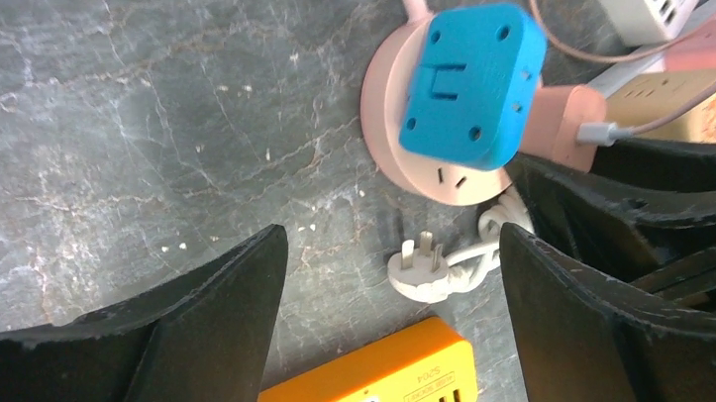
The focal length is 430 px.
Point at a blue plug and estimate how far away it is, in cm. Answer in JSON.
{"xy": [475, 75], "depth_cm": 16.9}
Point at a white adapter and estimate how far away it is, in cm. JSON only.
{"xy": [648, 12], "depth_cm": 27.5}
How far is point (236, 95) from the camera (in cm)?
19.4
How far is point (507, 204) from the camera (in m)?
0.258
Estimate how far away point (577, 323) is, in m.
0.085
